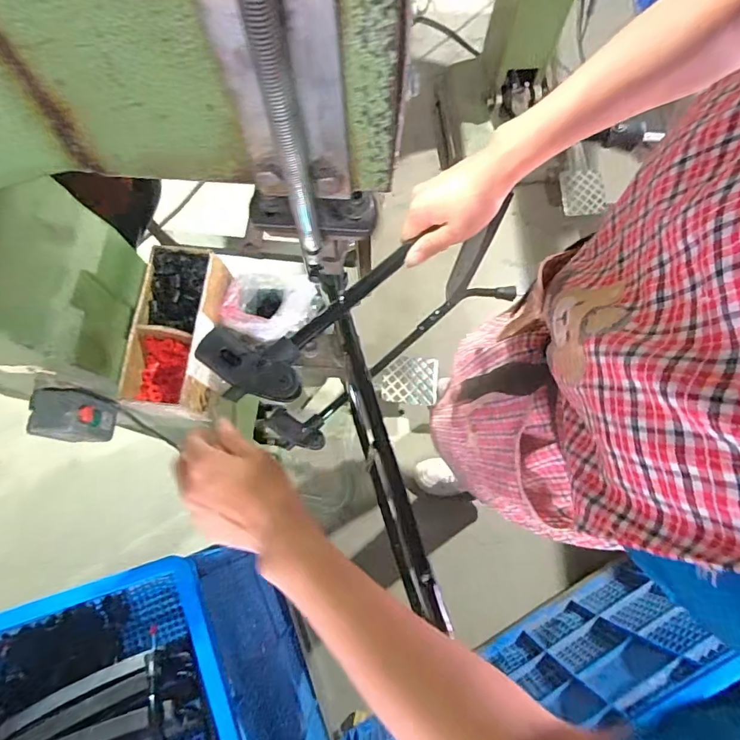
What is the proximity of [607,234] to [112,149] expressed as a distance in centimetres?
28.6

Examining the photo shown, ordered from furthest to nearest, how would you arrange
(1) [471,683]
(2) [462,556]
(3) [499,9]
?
(3) [499,9], (2) [462,556], (1) [471,683]

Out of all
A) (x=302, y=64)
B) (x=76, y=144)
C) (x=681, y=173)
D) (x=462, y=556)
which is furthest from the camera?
(x=462, y=556)

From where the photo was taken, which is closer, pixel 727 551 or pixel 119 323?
pixel 727 551

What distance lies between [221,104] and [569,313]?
0.693 feet

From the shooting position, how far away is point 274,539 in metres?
0.32

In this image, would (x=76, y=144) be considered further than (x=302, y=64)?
Yes

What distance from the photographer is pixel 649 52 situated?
341 mm

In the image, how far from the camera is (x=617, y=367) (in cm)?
22.2

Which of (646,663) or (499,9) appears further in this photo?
(499,9)

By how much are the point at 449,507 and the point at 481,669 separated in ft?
3.50

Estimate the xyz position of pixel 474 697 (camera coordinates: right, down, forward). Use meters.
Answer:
(0.061, 0.191, 0.266)

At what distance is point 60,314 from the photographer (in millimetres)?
422

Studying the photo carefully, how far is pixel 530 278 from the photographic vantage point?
1.52 meters

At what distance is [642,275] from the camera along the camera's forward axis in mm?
240

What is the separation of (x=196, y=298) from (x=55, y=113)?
386 mm

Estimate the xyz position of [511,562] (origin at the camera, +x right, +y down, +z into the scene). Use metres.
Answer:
(0.391, 0.534, 1.267)

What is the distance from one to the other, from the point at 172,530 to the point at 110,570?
0.603 feet

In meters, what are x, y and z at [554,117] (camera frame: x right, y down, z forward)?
(0.151, -0.206, 0.374)

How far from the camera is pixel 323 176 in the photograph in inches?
7.83

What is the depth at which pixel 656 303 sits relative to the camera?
22.4 cm

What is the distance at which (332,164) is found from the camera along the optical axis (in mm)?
195

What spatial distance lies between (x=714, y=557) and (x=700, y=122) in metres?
0.20
